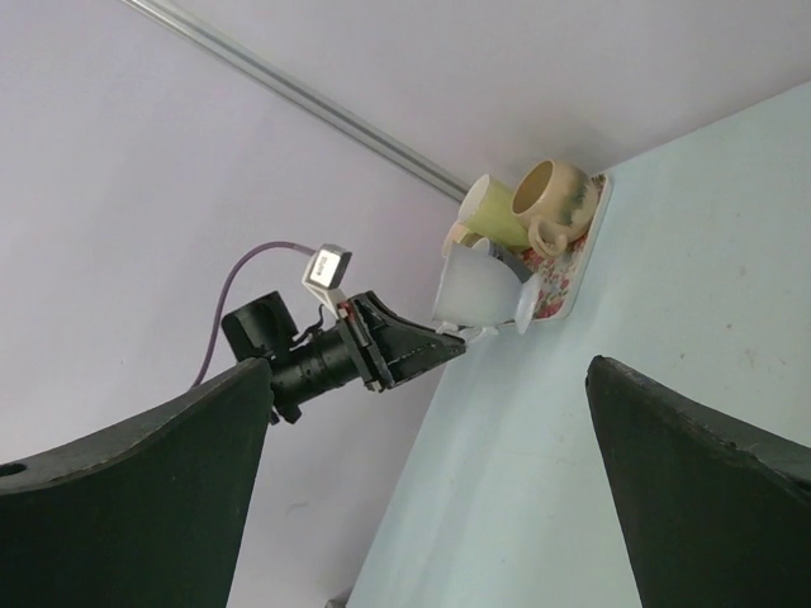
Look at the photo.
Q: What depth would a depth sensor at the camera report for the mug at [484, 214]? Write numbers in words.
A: seventy-seven centimetres
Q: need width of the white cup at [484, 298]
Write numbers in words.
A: eight centimetres
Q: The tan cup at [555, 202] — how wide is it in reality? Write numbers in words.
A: ten centimetres
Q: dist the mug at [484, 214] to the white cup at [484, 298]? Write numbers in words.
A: twenty-two centimetres
